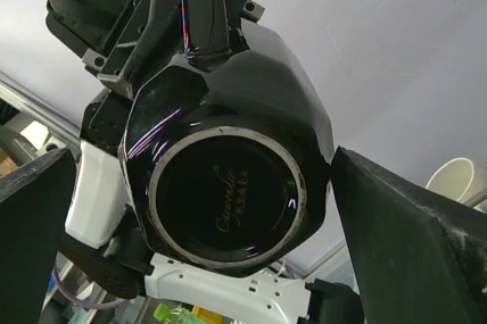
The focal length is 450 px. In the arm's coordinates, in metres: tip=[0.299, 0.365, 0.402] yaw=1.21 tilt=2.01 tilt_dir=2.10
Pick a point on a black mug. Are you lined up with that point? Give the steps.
Black mug: pixel (228, 141)
Going straight down, the gripper lands at: (201, 157)
Offset right in the image: about 0.012 m
Offset up in the image: about -0.024 m (measured in the arm's xy plane; from this camera angle, the point appears above the landing spot)
Image right, in the arm's axes = (cos(yaw), sin(yaw)) = (cos(1.21), sin(1.21)) = (0.353, 0.936)
Image up, in the arm's axes = (-sin(yaw), cos(yaw)) = (-0.936, 0.353)
Move = offset right * image right + offset up * image up = 0.012 * (0.353, 0.936) + (-0.024) * (-0.936, 0.353) = (0.027, 0.003) m
Target = tip + move = (0.299, 0.365) + (0.027, 0.003) = (0.326, 0.368) m
Distance to move = sqrt(0.027^2 + 0.003^2) = 0.027 m
Lined up (within 0.02 m)? 0.027 >= 0.02, so no
